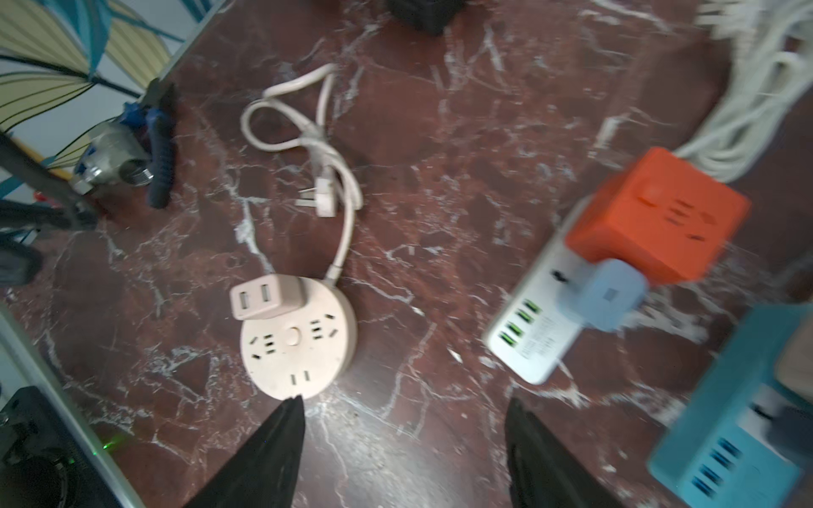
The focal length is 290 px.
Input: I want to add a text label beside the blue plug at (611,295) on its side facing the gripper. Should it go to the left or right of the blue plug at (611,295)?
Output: left
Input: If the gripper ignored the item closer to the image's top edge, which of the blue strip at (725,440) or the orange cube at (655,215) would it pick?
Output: the blue strip
